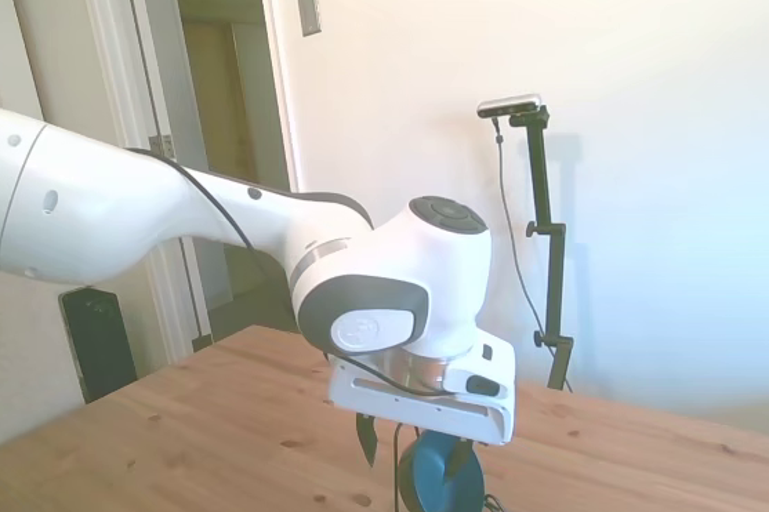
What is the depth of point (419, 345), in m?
0.49
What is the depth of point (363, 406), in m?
0.59
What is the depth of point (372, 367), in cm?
55.8
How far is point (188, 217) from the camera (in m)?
0.48
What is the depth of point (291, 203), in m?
0.53
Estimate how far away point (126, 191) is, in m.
0.37
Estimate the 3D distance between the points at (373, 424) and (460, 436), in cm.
9.5
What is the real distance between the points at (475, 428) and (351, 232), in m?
0.25
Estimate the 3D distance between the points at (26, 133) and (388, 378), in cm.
38.6
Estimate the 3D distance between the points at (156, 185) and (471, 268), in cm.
25.9
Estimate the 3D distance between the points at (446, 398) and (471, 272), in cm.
16.3
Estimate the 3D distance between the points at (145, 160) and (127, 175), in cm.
4.3
